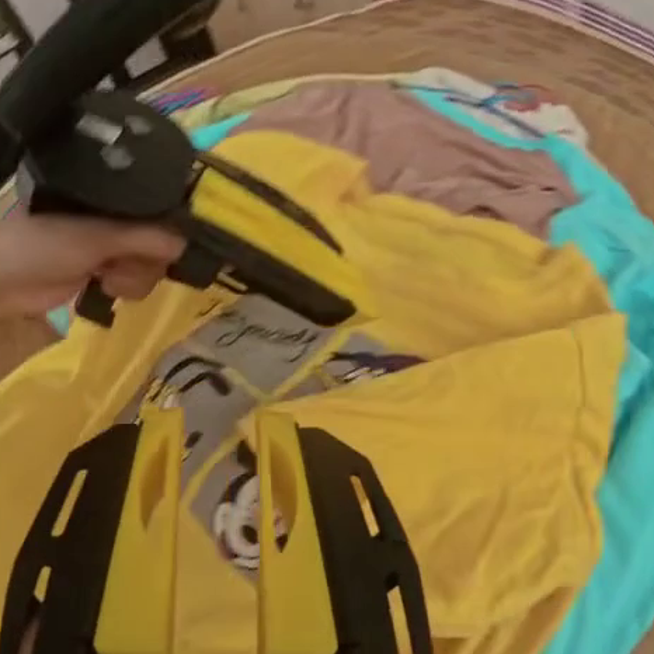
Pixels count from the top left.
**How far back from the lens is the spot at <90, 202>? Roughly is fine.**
5 inches

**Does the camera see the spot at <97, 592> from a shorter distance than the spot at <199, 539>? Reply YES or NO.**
YES

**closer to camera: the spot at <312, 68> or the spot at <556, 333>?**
the spot at <556, 333>

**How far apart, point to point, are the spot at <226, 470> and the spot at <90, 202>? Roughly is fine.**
6 inches

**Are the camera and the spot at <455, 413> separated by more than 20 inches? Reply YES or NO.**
NO

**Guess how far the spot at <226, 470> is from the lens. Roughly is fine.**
8 inches

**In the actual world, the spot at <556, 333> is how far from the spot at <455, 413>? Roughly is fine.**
3 inches

